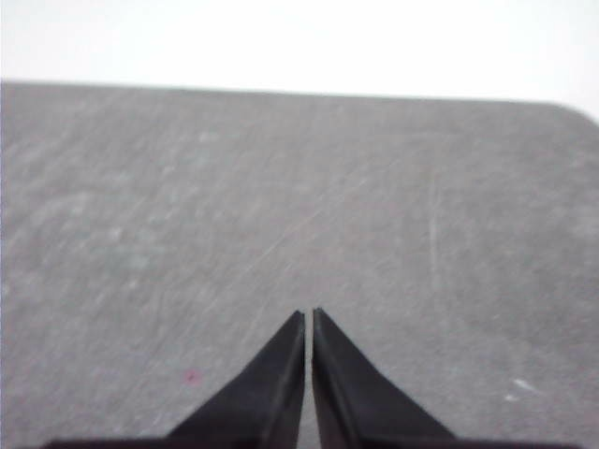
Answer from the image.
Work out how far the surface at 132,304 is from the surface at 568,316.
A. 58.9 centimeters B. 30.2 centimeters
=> B. 30.2 centimeters
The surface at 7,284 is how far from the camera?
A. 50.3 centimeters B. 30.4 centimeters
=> B. 30.4 centimeters
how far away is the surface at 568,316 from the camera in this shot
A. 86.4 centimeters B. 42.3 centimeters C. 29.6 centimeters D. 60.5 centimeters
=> C. 29.6 centimeters
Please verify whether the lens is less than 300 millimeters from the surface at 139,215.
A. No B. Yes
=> A. No
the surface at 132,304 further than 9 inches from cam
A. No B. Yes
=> B. Yes
